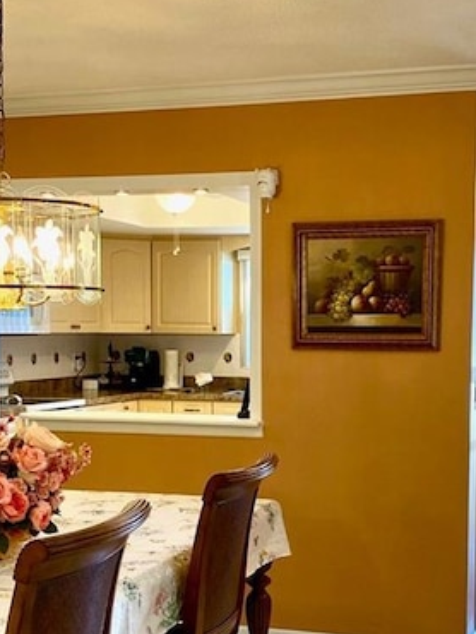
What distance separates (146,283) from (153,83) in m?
3.23

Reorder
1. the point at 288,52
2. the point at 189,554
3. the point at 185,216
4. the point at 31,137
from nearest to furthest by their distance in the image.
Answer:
the point at 189,554
the point at 288,52
the point at 31,137
the point at 185,216

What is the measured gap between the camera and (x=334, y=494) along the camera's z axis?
4.36m

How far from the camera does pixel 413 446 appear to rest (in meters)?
4.23

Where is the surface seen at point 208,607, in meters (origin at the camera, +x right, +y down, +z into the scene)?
(-0.09, 0.82, 2.90)

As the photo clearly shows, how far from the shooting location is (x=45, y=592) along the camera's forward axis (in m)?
1.94

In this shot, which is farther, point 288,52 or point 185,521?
point 288,52

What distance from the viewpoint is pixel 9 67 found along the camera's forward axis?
13.9 ft

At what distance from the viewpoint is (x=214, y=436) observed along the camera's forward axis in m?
4.60

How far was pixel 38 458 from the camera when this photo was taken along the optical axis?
2.69 m

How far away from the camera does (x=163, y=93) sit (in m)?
4.57

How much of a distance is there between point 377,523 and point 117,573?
2204mm

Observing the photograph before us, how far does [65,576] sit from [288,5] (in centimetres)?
206

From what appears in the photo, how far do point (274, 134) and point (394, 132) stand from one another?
52 cm

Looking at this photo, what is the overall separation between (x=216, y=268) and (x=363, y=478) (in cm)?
348

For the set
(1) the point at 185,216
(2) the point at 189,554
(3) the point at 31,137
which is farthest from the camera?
(1) the point at 185,216

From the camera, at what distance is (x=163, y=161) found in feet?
15.2

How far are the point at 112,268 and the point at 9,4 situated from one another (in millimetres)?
4258

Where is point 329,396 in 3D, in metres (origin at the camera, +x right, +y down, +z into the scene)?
(0.39, 0.34, 4.38)

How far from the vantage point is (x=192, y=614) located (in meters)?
2.80

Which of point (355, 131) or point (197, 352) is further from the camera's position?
point (197, 352)

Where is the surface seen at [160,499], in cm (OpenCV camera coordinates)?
(-28, 66, 373)
